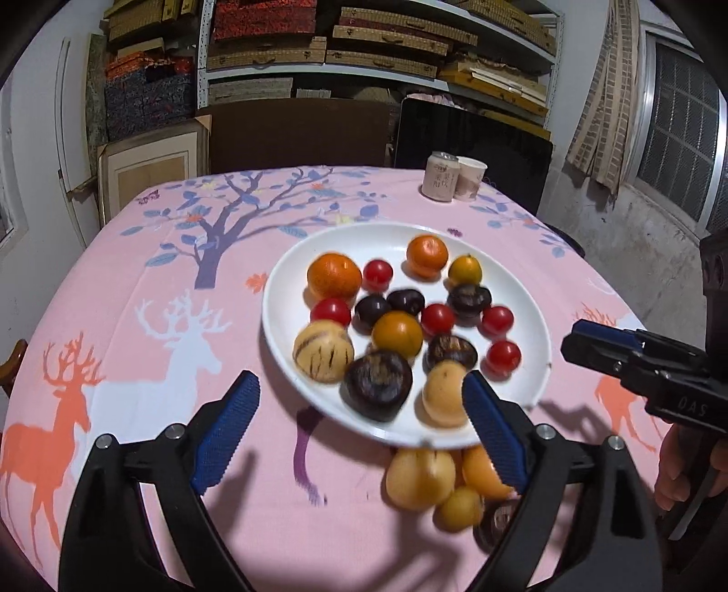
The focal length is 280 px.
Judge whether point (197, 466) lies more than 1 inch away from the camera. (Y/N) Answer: Y
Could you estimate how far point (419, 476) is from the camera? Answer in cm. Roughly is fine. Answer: That's 13 centimetres.
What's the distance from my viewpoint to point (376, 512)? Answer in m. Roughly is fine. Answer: 0.13 metres from the camera.
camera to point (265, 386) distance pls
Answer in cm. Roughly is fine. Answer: Maybe 19 centimetres.
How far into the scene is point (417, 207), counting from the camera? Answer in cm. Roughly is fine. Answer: The depth is 47 centimetres.
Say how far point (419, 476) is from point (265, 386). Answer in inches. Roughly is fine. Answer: 5 inches
